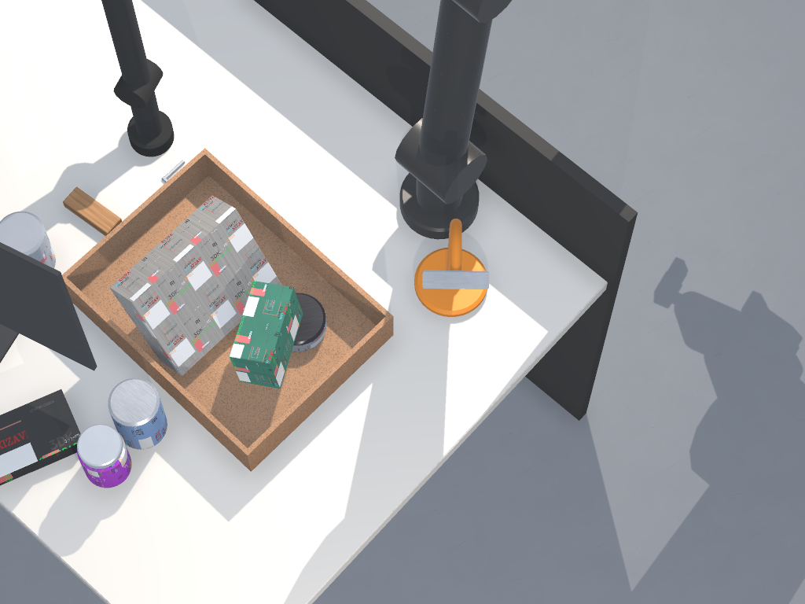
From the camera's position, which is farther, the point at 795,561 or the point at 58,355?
the point at 795,561

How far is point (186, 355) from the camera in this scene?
2.94 meters

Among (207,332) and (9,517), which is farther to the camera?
(9,517)

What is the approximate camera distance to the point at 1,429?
9.563 feet

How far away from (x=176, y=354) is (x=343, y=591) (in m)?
0.74

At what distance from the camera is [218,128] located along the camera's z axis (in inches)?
123.86

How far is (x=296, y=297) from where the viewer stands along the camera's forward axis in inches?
115.25

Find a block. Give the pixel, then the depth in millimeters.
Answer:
(91, 211), 3067 millimeters

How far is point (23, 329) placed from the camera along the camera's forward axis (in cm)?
286.8

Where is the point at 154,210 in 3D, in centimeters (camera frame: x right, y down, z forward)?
(-37.8, -14.0, 304.3)

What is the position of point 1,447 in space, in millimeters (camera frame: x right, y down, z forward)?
(-583, 211, 2904)

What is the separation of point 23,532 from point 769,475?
1329 mm

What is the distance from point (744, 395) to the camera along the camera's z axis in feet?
11.90

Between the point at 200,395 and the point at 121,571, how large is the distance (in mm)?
288

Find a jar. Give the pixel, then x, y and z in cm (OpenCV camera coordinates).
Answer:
(104,455), at (-42.3, 21.8, 283.0)

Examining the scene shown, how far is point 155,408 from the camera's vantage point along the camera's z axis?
2.85 m

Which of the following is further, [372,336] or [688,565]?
[688,565]

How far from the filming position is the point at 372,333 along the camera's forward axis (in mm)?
2930

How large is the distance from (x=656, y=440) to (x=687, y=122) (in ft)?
2.14
